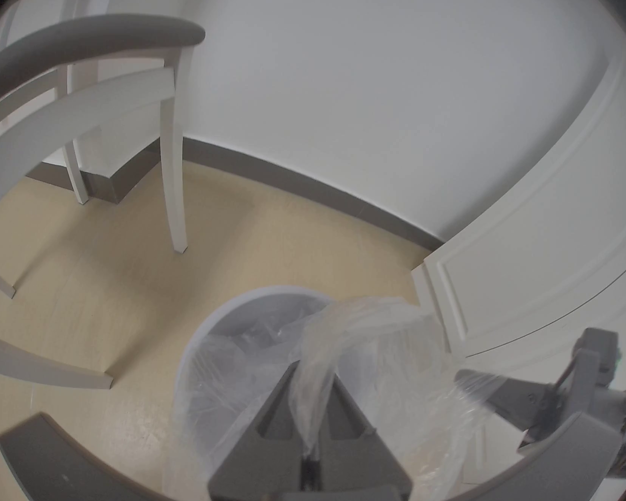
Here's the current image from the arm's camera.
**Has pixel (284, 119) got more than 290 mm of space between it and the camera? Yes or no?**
yes

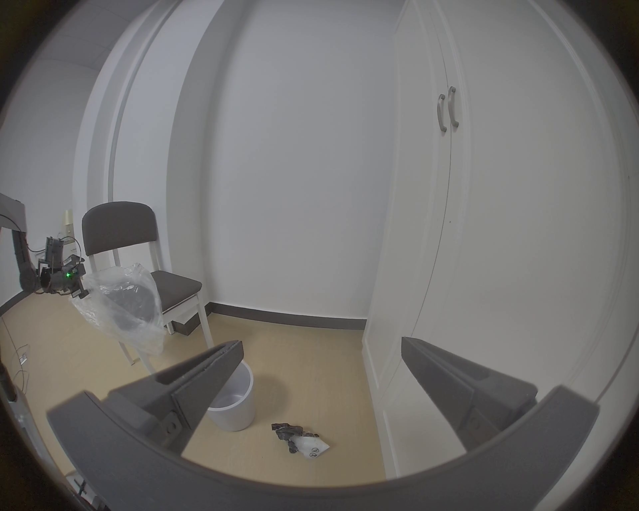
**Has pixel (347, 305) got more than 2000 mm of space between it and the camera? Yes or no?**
no

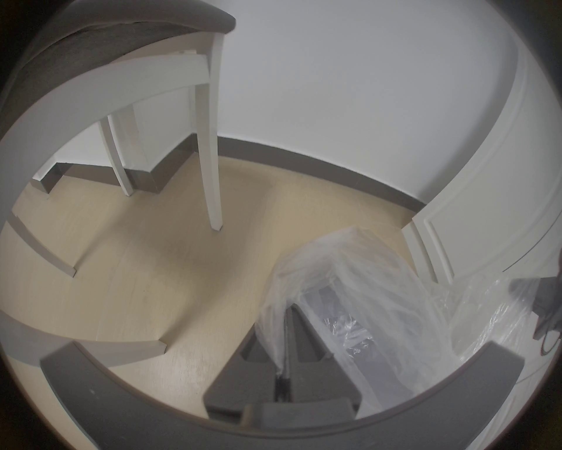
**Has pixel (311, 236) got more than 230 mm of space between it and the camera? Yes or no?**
yes

